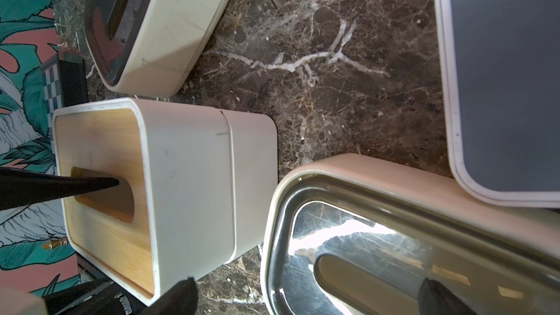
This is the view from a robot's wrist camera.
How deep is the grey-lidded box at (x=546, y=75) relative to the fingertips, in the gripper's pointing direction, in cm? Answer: I'd say 2.9 cm.
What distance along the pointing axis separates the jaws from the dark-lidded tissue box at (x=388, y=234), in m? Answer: Around 0.026 m forward.
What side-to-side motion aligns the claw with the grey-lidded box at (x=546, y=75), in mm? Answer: Best guess: 90 mm to the right.
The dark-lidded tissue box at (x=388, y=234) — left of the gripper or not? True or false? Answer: False
